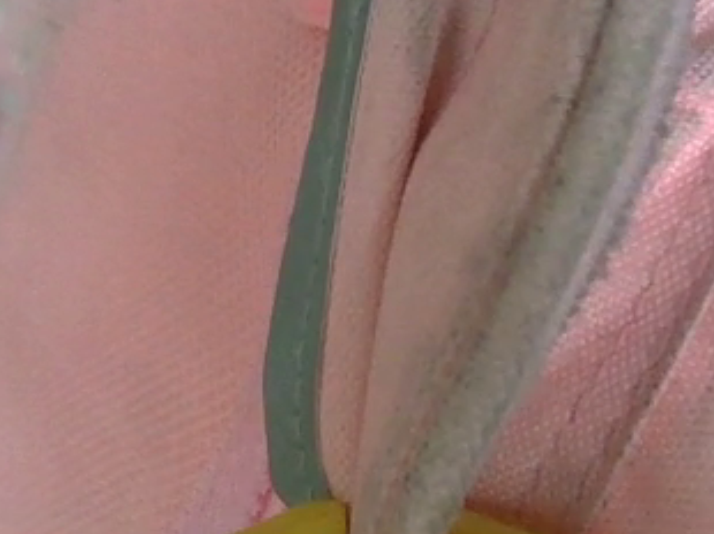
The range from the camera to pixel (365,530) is 0.077 m.
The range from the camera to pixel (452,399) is 0.077 m.
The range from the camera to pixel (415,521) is 0.075 m.
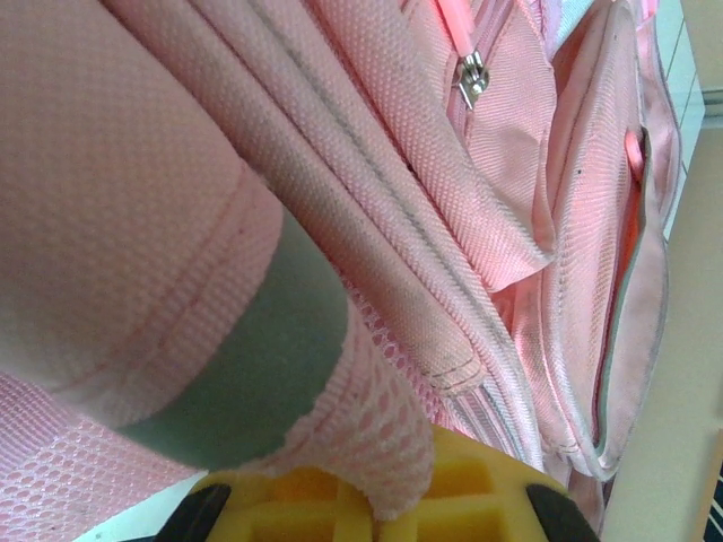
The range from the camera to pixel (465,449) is 0.074 m.
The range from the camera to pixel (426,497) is 0.067 m.
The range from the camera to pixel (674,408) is 0.600 m.
